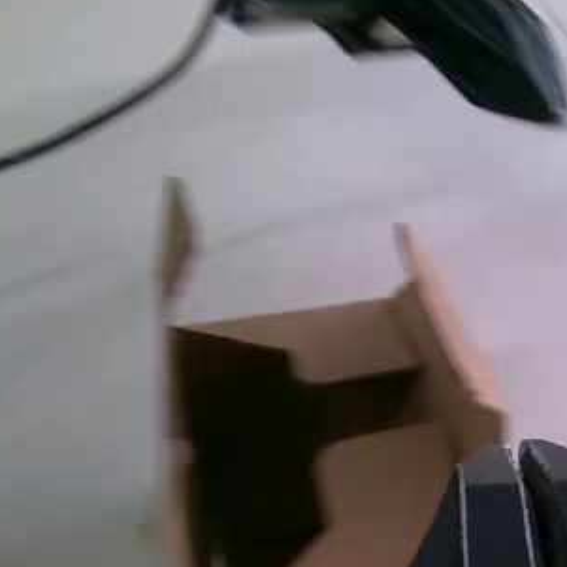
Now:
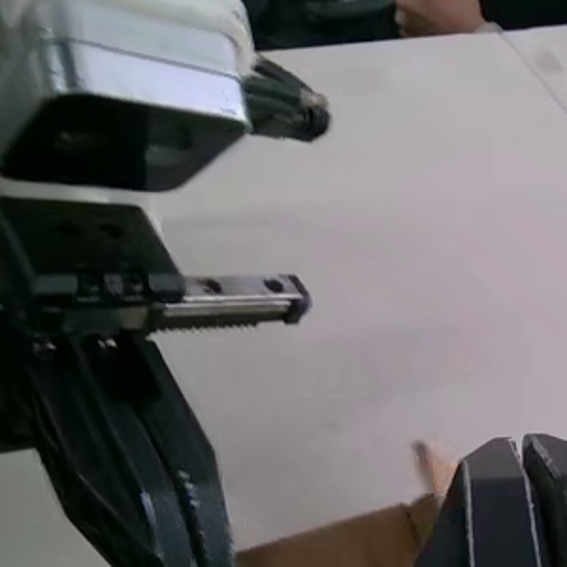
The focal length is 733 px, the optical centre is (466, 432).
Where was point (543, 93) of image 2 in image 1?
out of view
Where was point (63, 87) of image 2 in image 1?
out of view
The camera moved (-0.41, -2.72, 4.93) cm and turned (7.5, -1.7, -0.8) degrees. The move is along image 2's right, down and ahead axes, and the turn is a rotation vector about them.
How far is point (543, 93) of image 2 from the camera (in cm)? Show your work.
In image 1: out of view, so can't triangulate
Estimated depth ≈ 45.5 cm
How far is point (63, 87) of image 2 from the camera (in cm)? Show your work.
In image 1: out of view, so can't triangulate
Estimated depth ≈ 11.7 cm
